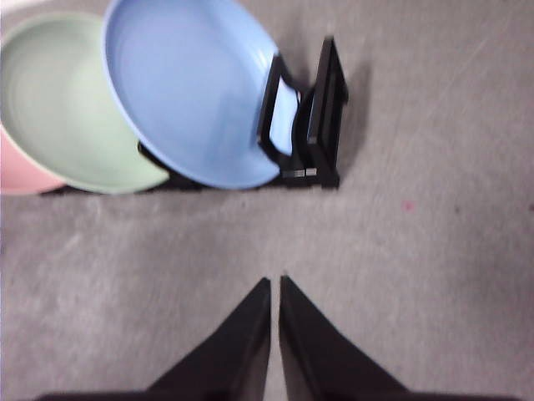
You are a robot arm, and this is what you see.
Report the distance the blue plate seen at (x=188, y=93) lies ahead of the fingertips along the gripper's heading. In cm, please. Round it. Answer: approx. 25 cm
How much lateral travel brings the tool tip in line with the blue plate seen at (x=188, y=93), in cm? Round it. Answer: left 8 cm
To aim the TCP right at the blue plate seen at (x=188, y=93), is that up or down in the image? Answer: up
